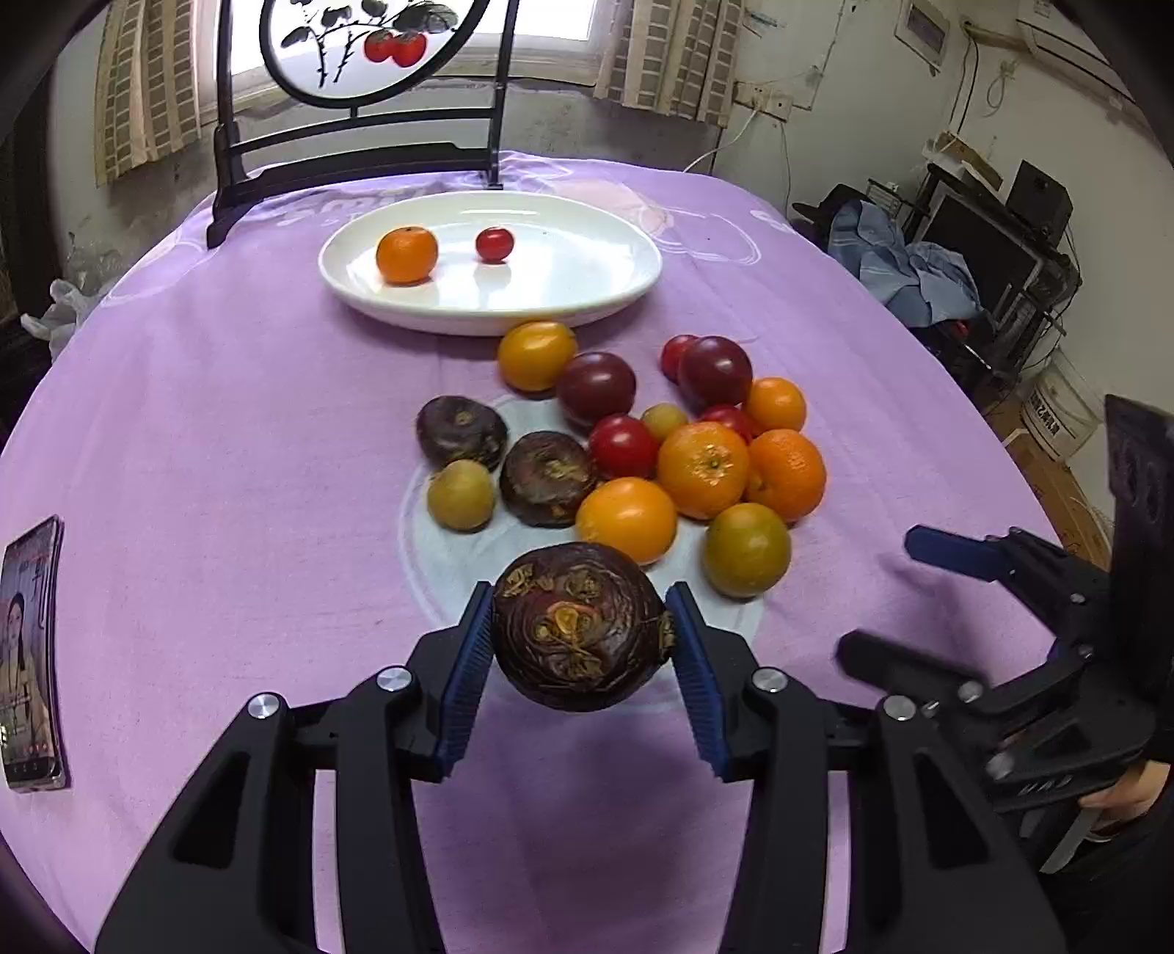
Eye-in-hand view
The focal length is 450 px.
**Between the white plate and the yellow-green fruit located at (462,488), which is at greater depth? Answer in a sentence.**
Of the white plate and the yellow-green fruit located at (462,488), the camera is farther from the white plate.

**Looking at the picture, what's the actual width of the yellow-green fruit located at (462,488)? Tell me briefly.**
The yellow-green fruit located at (462,488) is roughly 2.7 cm across.

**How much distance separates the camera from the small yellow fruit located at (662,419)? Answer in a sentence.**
The estimated depth of the small yellow fruit located at (662,419) from the camera is 21.4 cm.

